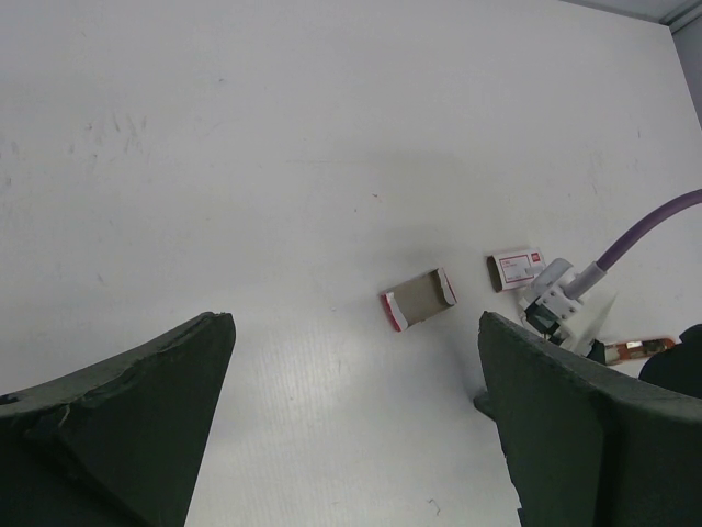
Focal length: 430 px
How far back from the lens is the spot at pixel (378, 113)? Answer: Approximately 17.5 inches
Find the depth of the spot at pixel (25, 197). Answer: Approximately 12.2 inches
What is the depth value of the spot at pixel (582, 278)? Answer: Approximately 11.1 inches
